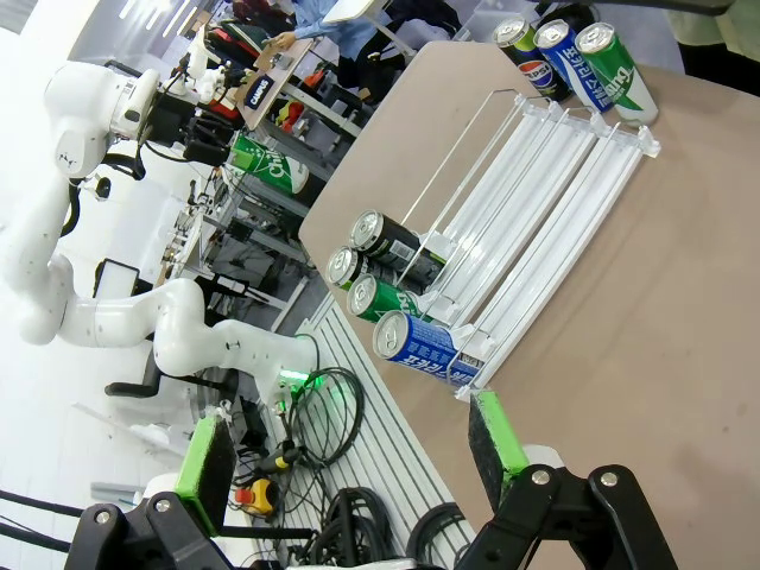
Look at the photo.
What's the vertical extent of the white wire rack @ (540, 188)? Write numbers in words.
five centimetres
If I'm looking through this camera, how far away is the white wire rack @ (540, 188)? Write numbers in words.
fifty-two centimetres
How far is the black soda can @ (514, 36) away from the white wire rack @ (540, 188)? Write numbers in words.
twenty centimetres
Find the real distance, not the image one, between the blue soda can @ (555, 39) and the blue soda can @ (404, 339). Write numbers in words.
thirty-nine centimetres
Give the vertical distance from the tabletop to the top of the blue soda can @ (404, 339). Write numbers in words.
fourteen centimetres
